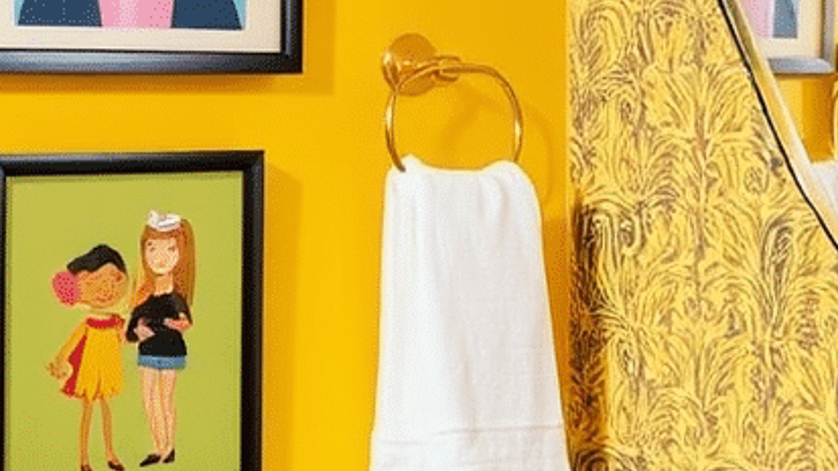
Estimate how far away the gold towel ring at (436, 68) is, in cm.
261.1
